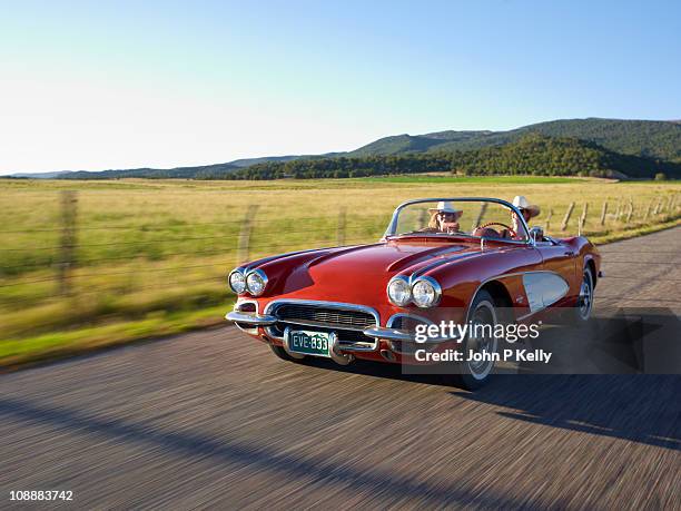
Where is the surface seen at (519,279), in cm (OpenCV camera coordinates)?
(140, 19, 505)

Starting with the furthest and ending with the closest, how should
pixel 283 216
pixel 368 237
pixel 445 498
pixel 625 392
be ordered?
pixel 283 216, pixel 368 237, pixel 625 392, pixel 445 498

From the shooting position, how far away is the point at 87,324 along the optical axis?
679cm

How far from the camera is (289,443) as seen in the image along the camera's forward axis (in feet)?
11.3

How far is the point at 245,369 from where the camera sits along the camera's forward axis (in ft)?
16.1

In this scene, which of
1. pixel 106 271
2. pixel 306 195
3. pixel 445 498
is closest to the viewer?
pixel 445 498

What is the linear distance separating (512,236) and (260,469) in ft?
11.5

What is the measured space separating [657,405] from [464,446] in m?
1.55

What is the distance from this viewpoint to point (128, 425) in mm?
3670

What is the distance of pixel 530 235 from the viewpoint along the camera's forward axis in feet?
19.0

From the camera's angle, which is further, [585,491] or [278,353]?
[278,353]

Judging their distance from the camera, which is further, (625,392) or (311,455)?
(625,392)

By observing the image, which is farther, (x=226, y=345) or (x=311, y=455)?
(x=226, y=345)

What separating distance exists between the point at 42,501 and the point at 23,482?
25 cm

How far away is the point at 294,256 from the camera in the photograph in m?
5.21

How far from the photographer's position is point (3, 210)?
24.4 meters

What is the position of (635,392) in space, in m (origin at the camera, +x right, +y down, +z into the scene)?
(2.03, 0.94, 4.43)

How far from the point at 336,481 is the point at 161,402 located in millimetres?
1588

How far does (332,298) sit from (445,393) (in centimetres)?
101

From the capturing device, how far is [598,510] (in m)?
2.76

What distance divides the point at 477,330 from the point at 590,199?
4194cm

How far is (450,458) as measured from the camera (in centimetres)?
329

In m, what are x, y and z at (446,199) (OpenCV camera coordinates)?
(1.00, -0.52, 6.04)
